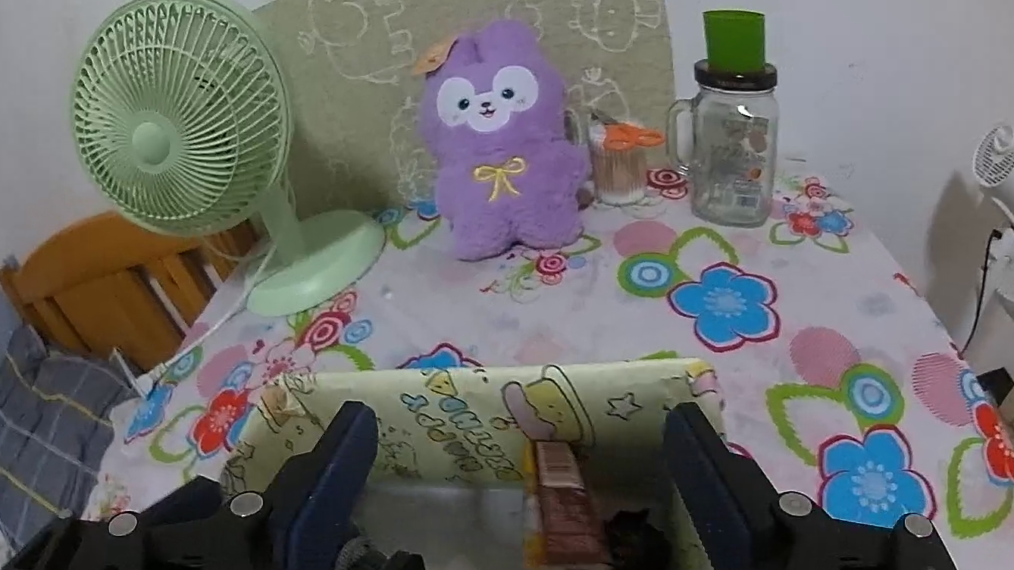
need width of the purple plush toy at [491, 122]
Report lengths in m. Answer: 0.118 m
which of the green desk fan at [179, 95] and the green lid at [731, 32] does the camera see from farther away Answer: the green lid
